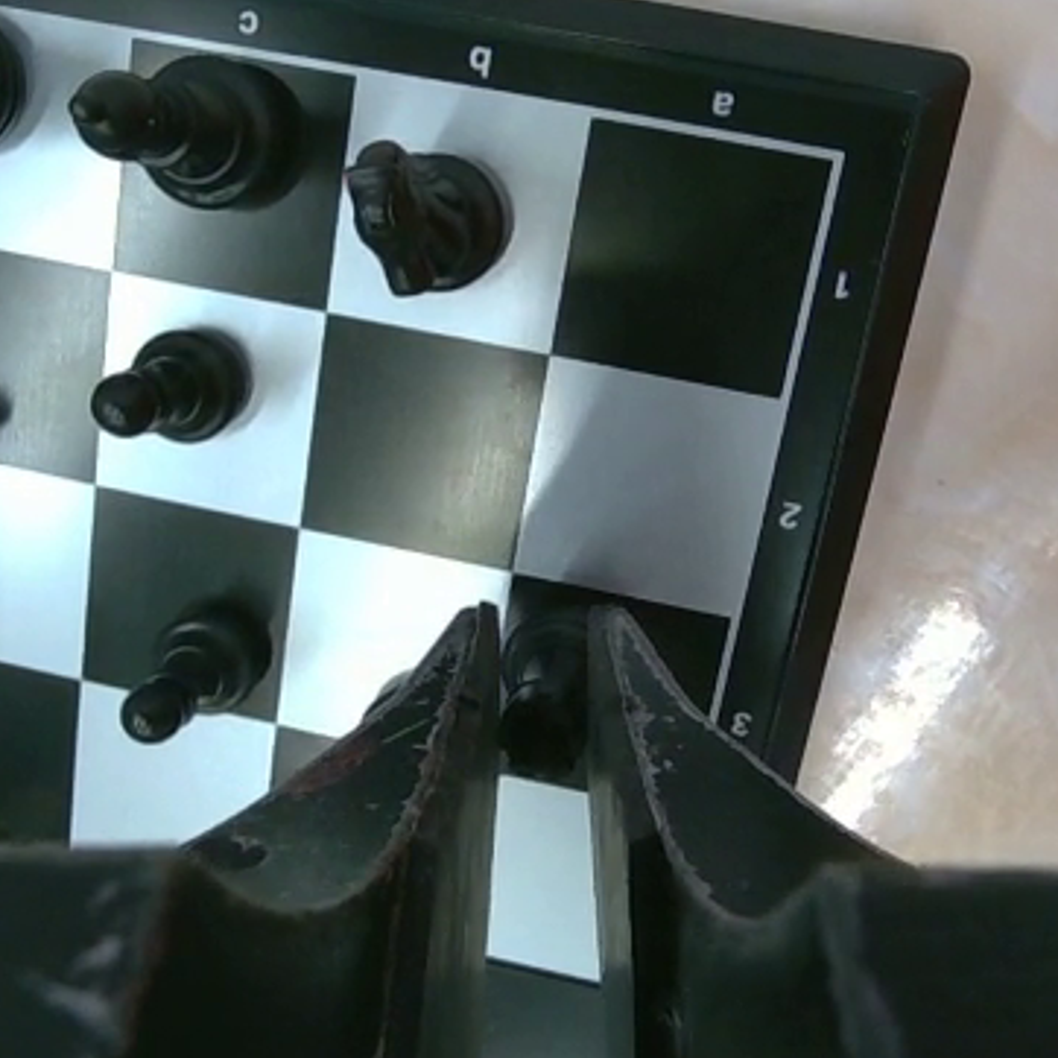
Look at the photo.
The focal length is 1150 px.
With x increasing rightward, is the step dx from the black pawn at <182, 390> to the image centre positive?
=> yes
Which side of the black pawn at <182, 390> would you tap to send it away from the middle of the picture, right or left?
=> right
